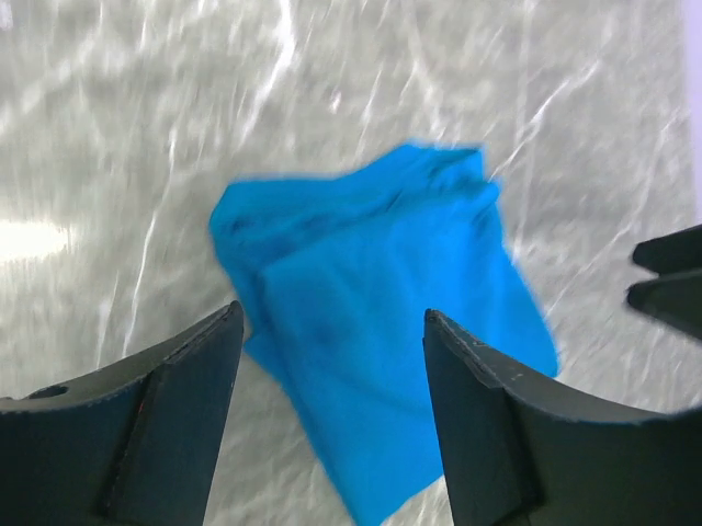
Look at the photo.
Operator: Looking down the gripper's axis, how far ahead of the tips is the blue cloth at x=337, y=263? A rough figure will do.
Robot: approx. 0.09 meters
